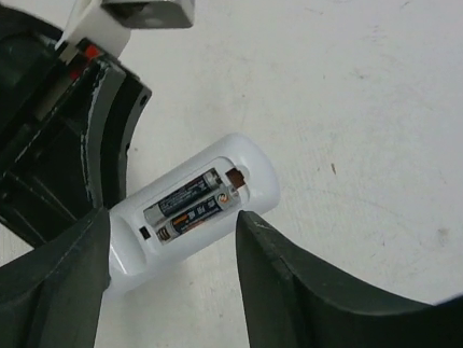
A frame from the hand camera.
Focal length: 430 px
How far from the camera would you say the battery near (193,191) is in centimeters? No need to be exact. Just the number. 22
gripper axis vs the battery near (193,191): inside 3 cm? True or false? false
